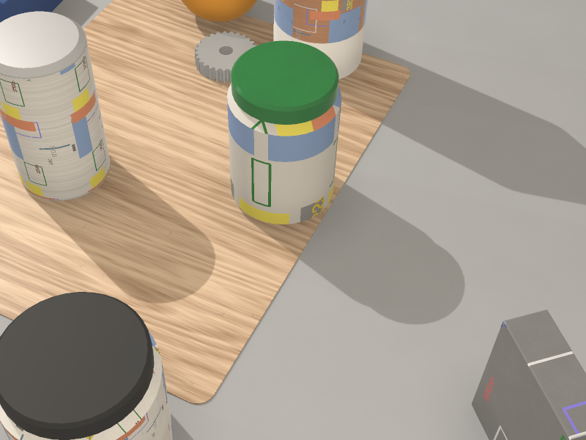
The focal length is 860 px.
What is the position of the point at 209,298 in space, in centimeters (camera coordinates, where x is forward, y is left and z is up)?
(56.8, 5.5, -5.2)

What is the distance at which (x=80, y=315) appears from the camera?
440 millimetres

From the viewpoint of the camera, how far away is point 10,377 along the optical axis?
0.416 meters

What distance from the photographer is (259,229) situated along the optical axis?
1.994 ft

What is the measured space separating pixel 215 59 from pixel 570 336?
1.165 feet

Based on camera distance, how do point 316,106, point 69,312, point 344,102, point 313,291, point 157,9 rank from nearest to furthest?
point 69,312 → point 316,106 → point 313,291 → point 344,102 → point 157,9

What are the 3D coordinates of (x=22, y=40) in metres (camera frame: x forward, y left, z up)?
(0.545, 0.172, 0.114)

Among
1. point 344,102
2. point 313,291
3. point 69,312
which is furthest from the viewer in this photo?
point 344,102

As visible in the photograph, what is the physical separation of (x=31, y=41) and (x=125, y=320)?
0.694 feet

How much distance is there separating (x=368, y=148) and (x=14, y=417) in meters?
0.354

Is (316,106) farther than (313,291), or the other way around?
(313,291)

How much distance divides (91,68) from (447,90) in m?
0.299

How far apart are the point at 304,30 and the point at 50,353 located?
355 mm

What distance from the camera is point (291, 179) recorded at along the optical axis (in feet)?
1.866

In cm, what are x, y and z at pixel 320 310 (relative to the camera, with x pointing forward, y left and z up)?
(56.5, -1.8, -6.0)

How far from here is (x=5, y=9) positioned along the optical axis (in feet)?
2.303

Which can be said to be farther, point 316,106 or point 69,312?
point 316,106

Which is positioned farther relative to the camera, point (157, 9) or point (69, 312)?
point (157, 9)

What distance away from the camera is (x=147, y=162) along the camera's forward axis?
25.49 inches

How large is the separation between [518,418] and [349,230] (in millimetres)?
197

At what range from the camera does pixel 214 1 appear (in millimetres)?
719

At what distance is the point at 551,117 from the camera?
27.32 inches

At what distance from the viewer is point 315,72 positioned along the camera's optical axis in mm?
548
